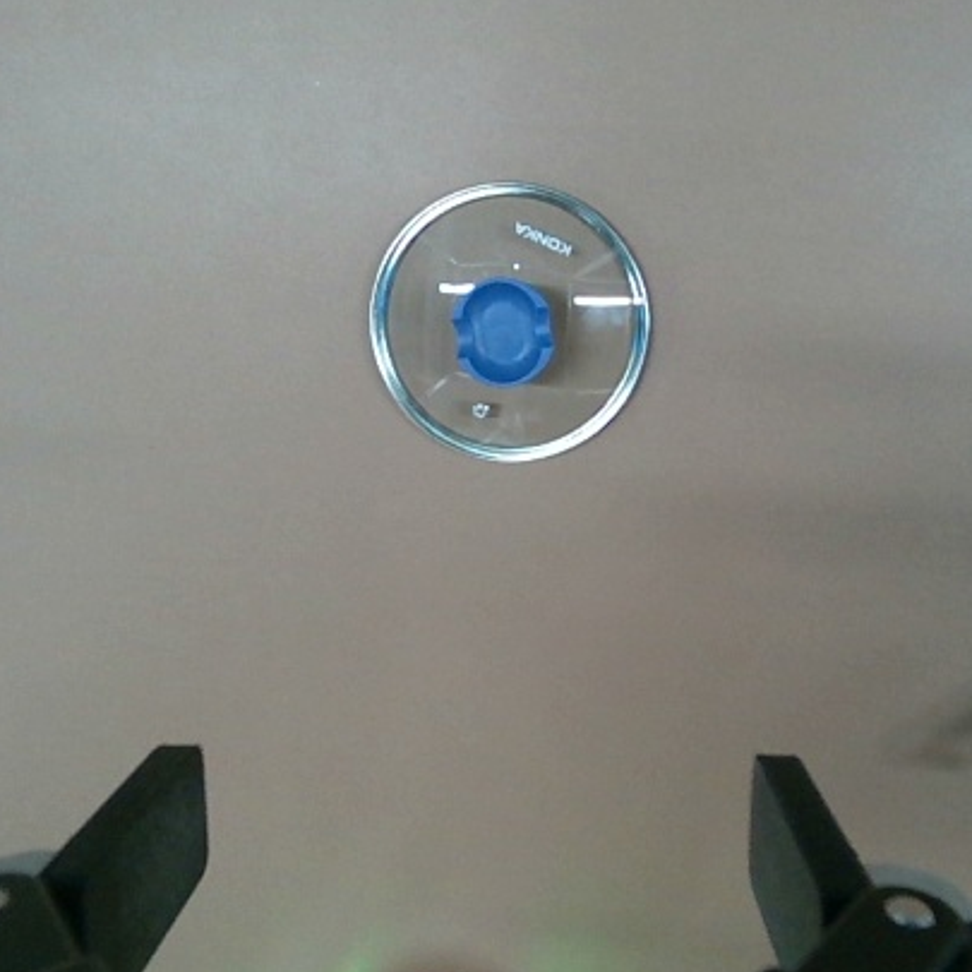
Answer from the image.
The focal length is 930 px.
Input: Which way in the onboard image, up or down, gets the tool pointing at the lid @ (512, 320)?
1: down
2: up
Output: 2
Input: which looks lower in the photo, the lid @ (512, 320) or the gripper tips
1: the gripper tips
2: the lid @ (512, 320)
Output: 1
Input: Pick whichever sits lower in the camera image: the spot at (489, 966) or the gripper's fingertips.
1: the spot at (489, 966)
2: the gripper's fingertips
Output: 1
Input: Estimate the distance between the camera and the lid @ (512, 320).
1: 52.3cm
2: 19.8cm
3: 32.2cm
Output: 1
